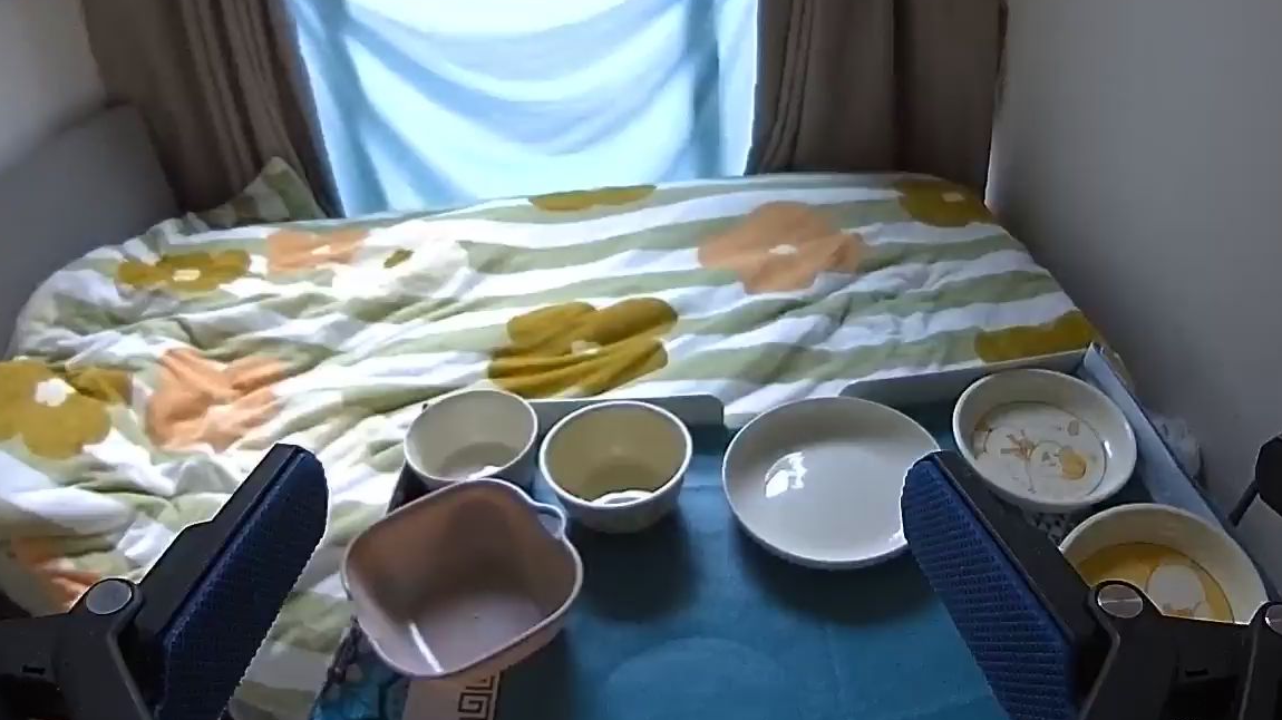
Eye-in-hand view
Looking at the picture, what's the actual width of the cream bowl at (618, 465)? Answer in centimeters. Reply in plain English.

Maybe 11cm.

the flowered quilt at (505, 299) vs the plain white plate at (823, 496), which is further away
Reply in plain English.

The flowered quilt is deeper.

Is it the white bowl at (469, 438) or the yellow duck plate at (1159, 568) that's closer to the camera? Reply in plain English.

That would be the yellow duck plate.

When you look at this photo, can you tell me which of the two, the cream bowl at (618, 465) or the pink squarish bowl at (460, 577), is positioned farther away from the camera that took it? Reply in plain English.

That's the cream bowl.

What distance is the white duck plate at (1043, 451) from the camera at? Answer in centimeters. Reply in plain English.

The depth is 49cm.

